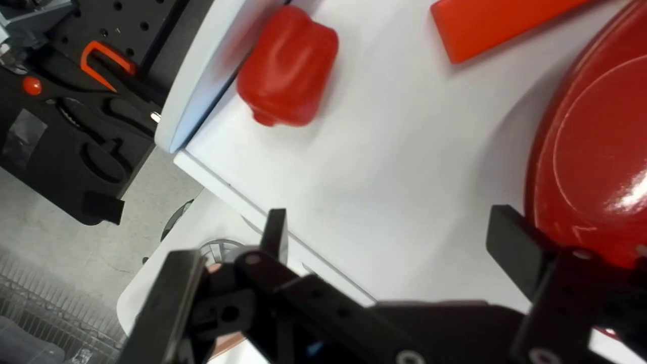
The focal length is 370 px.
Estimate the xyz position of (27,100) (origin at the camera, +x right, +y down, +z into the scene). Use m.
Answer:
(-0.269, -0.074, 0.338)

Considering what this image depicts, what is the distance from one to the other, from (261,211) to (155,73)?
19.0cm

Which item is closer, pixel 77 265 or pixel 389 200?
pixel 389 200

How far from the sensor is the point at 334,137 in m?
0.199

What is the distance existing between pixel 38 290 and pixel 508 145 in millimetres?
1568

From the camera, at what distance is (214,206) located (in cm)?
63.7

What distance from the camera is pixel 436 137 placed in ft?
0.637

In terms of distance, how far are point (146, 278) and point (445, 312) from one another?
718mm

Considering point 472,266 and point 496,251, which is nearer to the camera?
point 496,251

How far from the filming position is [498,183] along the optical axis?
19.7cm

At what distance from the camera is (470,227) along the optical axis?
0.669 ft

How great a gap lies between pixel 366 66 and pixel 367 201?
0.236 ft

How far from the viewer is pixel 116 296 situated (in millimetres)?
1259

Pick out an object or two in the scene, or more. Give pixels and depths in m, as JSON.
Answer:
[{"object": "counter", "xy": [404, 151], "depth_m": 0.198}]

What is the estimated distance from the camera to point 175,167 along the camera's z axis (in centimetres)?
110.8

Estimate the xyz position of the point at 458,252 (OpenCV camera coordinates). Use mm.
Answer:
(76, 39, 208)

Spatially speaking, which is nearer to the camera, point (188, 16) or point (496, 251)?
point (496, 251)

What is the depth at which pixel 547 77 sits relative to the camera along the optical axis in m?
0.181
